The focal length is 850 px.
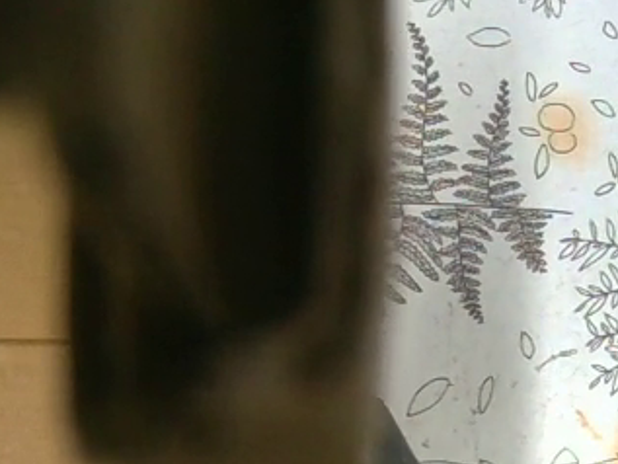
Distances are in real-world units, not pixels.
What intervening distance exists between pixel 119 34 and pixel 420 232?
0.308 ft

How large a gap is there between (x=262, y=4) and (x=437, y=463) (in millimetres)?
123

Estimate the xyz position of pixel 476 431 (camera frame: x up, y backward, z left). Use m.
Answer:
(-0.046, -0.191, -0.039)

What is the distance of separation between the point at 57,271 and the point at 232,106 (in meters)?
0.060

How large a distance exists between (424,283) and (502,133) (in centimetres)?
4.3

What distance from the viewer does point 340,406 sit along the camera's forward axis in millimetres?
195

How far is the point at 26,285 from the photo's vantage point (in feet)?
0.683

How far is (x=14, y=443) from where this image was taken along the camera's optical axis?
199mm

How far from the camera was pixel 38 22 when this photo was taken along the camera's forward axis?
22.9 centimetres

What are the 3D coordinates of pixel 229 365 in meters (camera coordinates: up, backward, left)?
(-0.032, -0.201, 0.019)

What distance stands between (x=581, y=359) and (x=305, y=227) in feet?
0.244

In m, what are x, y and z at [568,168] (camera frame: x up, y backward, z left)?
(0.015, -0.206, -0.064)

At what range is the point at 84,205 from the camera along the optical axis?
21.5cm

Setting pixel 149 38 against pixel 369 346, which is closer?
pixel 369 346

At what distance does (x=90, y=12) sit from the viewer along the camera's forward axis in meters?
0.228

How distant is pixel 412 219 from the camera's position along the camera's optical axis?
206 mm

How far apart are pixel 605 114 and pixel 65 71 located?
0.138 meters

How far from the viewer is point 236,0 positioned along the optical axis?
0.736ft

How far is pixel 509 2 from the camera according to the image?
0.220m
